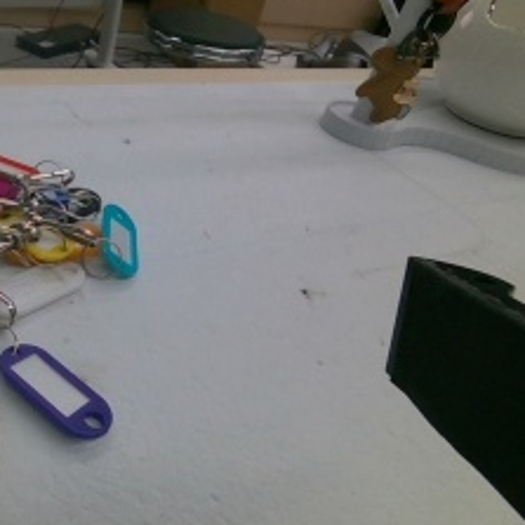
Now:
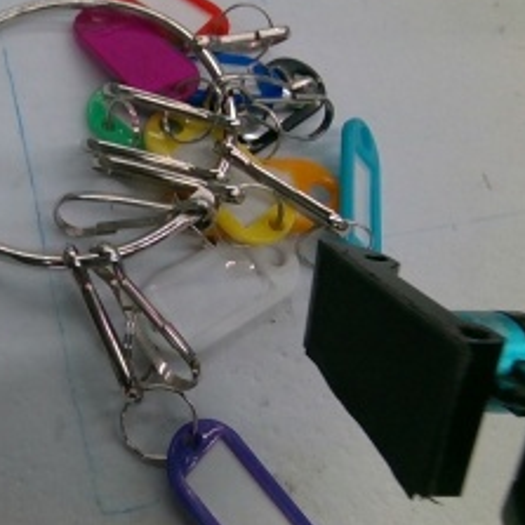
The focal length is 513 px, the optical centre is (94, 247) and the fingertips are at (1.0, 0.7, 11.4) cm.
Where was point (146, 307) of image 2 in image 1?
out of view
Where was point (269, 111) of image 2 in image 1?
[61, 205]
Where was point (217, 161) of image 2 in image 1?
[26, 222]
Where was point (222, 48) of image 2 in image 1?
[33, 180]
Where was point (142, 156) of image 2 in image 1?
out of view
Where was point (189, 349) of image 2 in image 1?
[9, 300]
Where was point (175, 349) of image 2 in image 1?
out of view
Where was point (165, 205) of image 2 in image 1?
out of view
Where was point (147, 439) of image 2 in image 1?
out of view
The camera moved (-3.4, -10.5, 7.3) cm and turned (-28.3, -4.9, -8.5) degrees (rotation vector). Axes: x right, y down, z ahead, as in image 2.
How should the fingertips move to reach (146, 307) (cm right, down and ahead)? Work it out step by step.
In image 1: out of view, so can't triangulate
Depth by eye ≈ 12.0 cm
Right of the camera = (x - centre x) * depth / focal length = (146 - 94) * 12.0 / 513 = 1.2 cm
Down from the camera = (y - centre y) * depth / focal length = (307 - 247) * 12.0 / 513 = 1.4 cm
Offset = (right, down, depth) - fingertips = (1.2, 1.4, 12.0) - (1.0, 0.7, 11.4) = (0.2, 0.7, 0.6) cm
Between the fingers? yes
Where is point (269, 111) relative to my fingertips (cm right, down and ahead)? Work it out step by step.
In image 1: (61, 205)
Lens distortion: small
With the camera's turn undone = (61, 205) rotated by (28.3, 4.9, 8.5) degrees = (133, -87)
Parallax in y = -87 - 111 = -198 px
Pixels from centre = -87 - 247 = -334 px
Depth = (focal length * move down - pixels from centre * move ahead) / parallax = (513 * (-10.5) - (-334) * 7.3) / (-198) = (-5386.5 - (-2438.2)) / (-198) = -2948.3 / (-198) = 14.9 cm
Right of the camera = (x - centre x) * depth / focal length = (269 - 94) * 14.9 / 513 = 5.1 cm
Down from the camera = (y - centre y) * depth / focal length = (111 - 247) * 14.9 / 513 = -4.0 cm
Offset = (right, down, depth) - fingertips = (5.1, -4.0, 14.9) - (1.0, 0.7, 11.4) = (4.1, -4.7, 3.5) cm
Between the fingers? no
